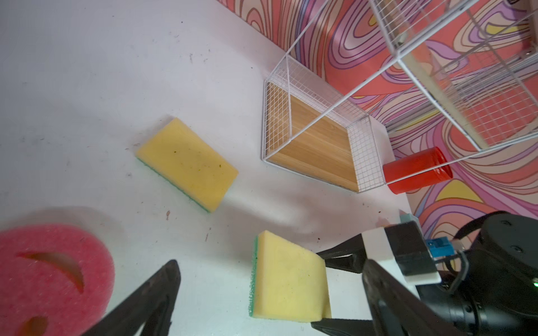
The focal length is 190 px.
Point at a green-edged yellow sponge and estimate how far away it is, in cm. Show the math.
Position in the image: (176, 153)
Edge pixels: (173, 184), (204, 142)
Size in pixels = √((204 − 173)² + (184 − 142)²) = 52 px
Real size ≈ 6.8 cm
Distance from the camera = focal length × real size ÷ size in pixels = 190 × 6.8 ÷ 52 = 24.8 cm
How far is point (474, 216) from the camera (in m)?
0.578
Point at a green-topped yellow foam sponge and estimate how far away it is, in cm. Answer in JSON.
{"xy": [288, 281], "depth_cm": 19.2}
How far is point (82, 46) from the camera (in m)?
0.243
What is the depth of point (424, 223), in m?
0.676
